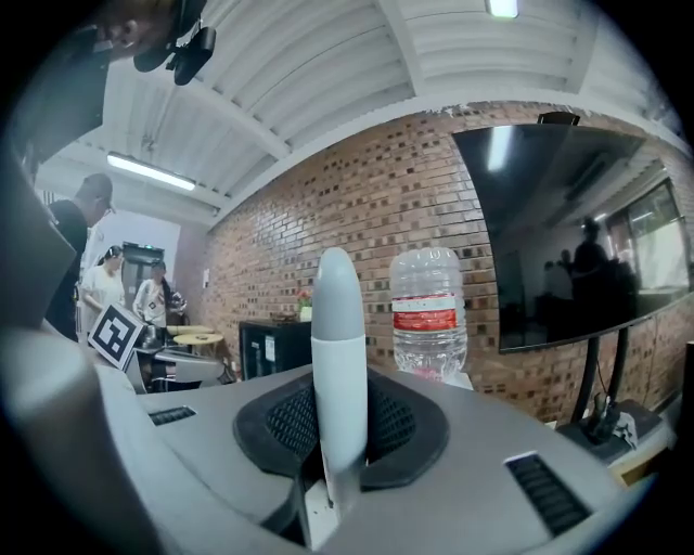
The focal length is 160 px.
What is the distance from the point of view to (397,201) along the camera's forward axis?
0.939 meters

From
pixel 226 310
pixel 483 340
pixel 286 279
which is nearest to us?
pixel 483 340

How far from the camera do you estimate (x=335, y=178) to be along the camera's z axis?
3.981 feet

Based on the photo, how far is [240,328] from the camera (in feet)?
2.788

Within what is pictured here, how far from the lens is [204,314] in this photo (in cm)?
237.4

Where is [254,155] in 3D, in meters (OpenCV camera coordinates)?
(-1.185, -1.641, 1.787)

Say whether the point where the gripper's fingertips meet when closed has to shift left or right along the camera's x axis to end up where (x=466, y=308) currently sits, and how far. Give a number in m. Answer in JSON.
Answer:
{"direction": "right", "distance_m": 0.624}

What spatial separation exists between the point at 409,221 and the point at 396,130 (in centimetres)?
82.3

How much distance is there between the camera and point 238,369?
1648 millimetres

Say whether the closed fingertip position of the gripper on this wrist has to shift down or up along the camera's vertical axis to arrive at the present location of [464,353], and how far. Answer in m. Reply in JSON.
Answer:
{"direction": "down", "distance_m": 0.196}

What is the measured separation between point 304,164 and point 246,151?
1.052m

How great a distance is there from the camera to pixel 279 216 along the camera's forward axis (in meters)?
1.509

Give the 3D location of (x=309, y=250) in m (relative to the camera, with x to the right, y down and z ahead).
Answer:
(-0.245, -0.192, 1.238)

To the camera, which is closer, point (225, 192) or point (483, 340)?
point (483, 340)

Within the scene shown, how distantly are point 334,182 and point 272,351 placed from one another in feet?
4.078

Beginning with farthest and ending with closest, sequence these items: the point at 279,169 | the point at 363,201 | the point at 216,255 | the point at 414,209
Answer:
the point at 216,255 > the point at 279,169 > the point at 363,201 > the point at 414,209

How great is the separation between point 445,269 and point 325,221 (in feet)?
3.094

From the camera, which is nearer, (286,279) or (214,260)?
(286,279)

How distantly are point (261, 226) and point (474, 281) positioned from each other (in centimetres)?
189.5

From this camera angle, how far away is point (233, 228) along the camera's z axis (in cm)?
206.2

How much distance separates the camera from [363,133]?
1141 millimetres

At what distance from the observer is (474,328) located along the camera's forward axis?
2.144 feet

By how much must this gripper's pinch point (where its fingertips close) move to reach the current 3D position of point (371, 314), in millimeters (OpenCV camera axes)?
(181, 175, 828)

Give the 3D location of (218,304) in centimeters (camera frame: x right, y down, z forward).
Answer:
(-178.4, 41.0, 204.6)

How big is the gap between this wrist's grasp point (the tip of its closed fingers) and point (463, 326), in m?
0.523

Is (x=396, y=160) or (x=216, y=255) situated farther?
(x=216, y=255)

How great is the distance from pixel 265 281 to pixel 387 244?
45.92 inches
